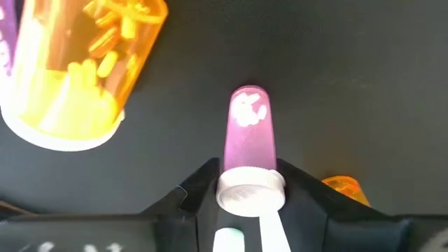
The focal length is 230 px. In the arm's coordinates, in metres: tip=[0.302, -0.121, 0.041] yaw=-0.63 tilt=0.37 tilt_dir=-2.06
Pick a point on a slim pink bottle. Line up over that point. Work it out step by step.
Slim pink bottle: at (248, 143)
Where the gripper would land: (246, 167)
Offset right in the image ≈ -0.001 m
Offset up in the image ≈ 0.019 m
Image right, in the arm's axes = (cos(yaw), sin(yaw)) = (cos(-0.63), sin(-0.63)) = (0.808, -0.589)
Image up, in the arm's axes = (-sin(yaw), cos(yaw)) = (0.589, 0.808)
Move = offset right · image right + offset up · image up = -0.001 · (0.808, -0.589) + 0.019 · (0.589, 0.808) = (0.010, 0.016) m
New position = tip + move = (0.302, -0.121) + (0.010, 0.016) = (0.312, -0.105) m
Length of the move = √(0.010² + 0.016²) = 0.019 m
Lined up before the move (within 0.02 m)? 0.019 < 0.02, so yes
